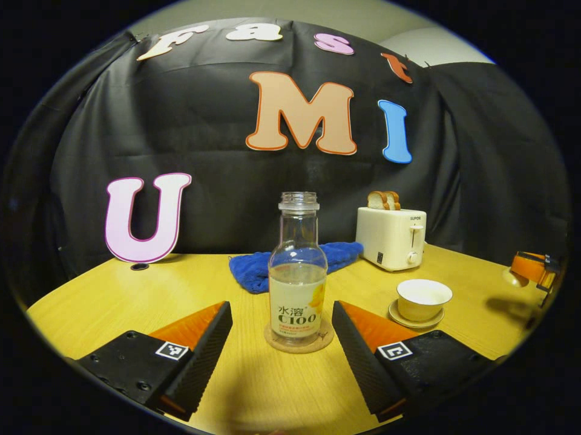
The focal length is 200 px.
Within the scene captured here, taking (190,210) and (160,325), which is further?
(190,210)

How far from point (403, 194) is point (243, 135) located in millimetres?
605

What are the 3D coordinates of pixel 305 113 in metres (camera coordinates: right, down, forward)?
(0.051, -0.365, 0.516)

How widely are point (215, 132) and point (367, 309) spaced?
59.6 centimetres

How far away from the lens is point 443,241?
0.64 meters

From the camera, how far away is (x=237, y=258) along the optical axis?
44.4cm

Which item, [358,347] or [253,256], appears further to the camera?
[253,256]

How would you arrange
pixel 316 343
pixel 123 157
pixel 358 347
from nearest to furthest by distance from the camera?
pixel 358 347 < pixel 316 343 < pixel 123 157

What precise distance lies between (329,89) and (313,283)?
0.68 m

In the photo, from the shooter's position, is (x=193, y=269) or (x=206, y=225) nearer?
(x=193, y=269)

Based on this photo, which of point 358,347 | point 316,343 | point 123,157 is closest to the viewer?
point 358,347

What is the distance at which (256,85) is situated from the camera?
1.528 ft

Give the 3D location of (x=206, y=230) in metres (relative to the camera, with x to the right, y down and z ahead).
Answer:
(-0.245, 0.042, 0.523)

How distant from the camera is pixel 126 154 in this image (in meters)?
0.41

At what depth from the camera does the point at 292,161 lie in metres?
0.54

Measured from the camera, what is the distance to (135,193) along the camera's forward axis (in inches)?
16.88

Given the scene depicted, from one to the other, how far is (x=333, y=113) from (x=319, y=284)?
1.962 ft

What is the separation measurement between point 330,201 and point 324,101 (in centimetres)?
38.3

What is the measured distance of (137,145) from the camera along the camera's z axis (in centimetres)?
41.5

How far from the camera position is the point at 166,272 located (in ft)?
1.22

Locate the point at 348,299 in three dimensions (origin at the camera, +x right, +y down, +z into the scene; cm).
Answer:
(10.2, 16.0, 29.7)

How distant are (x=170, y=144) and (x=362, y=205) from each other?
643 mm

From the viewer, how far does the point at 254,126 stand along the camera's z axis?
19.48 inches
